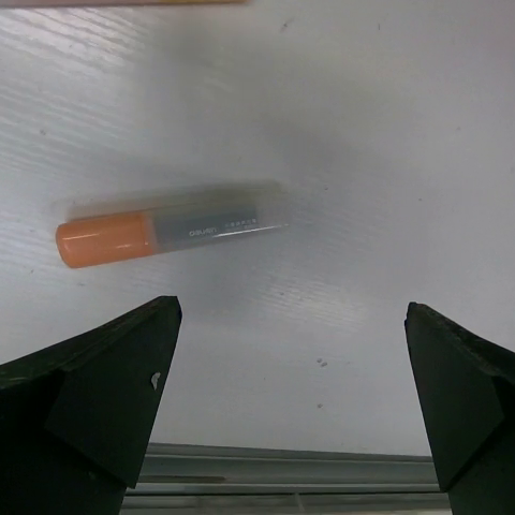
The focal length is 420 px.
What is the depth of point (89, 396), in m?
0.091
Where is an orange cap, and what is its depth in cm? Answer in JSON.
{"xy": [88, 241], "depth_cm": 20.2}
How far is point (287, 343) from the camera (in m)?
0.283
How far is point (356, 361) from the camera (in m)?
0.308
